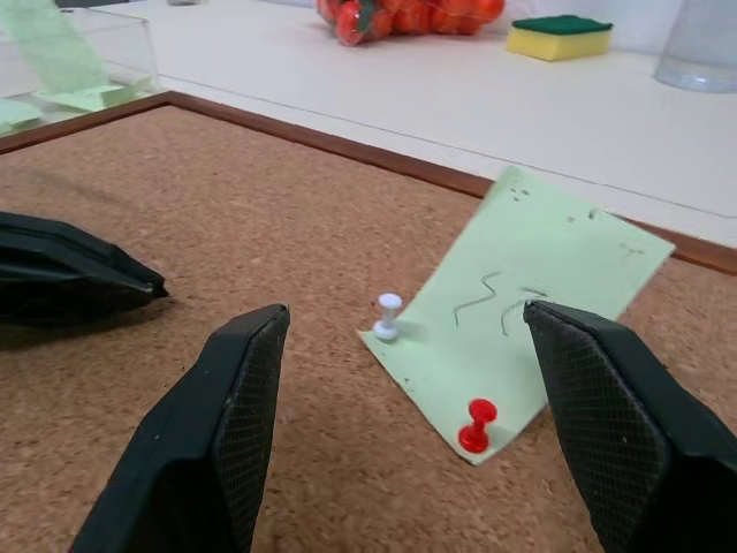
How far away from the viewer does the green note at (540, 289) sit?
Answer:
about 4.9 inches
I'd like the distance from the camera to the white pushpin at (389, 315).
Answer:
about 5.2 inches
depth of the spot at pixel (271, 186)
Answer:
about 8.5 inches
Identify whichever of the spot at pixel (365, 125) and the red pushpin at (477, 426) lies farther from the camera.
Answer:
the spot at pixel (365, 125)
